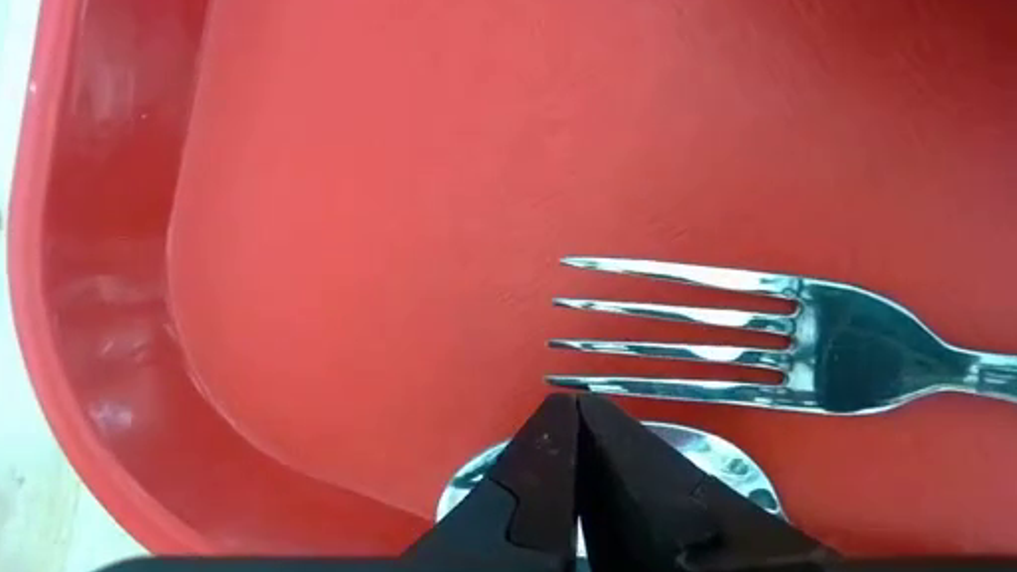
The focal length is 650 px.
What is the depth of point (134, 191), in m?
0.151
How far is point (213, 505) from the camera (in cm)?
14.6
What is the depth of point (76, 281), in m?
0.148
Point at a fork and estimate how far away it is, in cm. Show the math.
Position in the image: (863, 362)
Edges: (846, 413), (857, 289)
Size in the image = √((857 − 846)² + (413 − 289)²) = 124 px
Actual size ≈ 2.5 cm
Depth = focal length × actual size ÷ size in the image = 650 × 2.5 ÷ 124 = 13.1 cm
